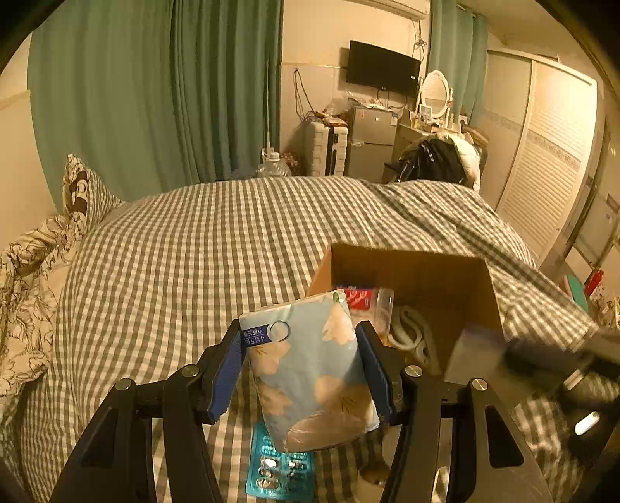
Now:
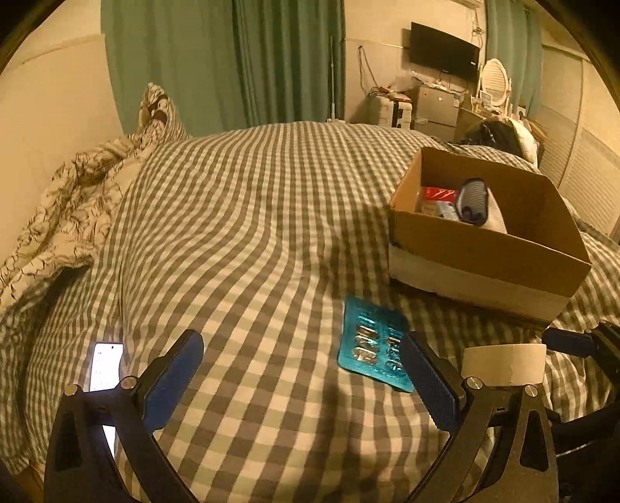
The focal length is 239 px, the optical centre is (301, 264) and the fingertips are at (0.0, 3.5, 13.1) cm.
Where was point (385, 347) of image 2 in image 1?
[286, 472]
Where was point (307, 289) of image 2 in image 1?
[219, 426]
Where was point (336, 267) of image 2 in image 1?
[247, 388]
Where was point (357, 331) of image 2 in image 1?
[261, 462]
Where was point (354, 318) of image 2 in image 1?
[260, 449]
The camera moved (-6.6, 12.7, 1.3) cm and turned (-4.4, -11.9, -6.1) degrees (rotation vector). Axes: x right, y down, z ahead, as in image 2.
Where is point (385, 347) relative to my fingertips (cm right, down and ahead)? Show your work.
Match in image 1: (286, 472)
Lens distortion: too large to triangulate
Depth ≈ 17.5 cm
Right of the camera ≈ 6.7 cm
Down from the camera ≈ 6.7 cm
Offset = (right, down, depth) - fingertips = (6.7, 6.7, 17.5) - (0.0, 3.5, 13.1) = (6.7, 3.2, 4.4) cm
Between the fingers? no
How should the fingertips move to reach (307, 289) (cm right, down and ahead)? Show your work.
Match in image 1: (219, 426)
Lens distortion: too large to triangulate
Depth ≈ 21.7 cm
Right of the camera = (x - centre x) · depth / focal length = (307 - 301) · 21.7 / 239 = 0.5 cm
Down from the camera = (y - centre y) · depth / focal length = (289 - 264) · 21.7 / 239 = 2.3 cm
Offset = (right, down, depth) - fingertips = (0.5, 2.3, 21.7) - (0.0, 3.5, 13.1) = (0.5, -1.2, 8.6) cm
Between the fingers? no
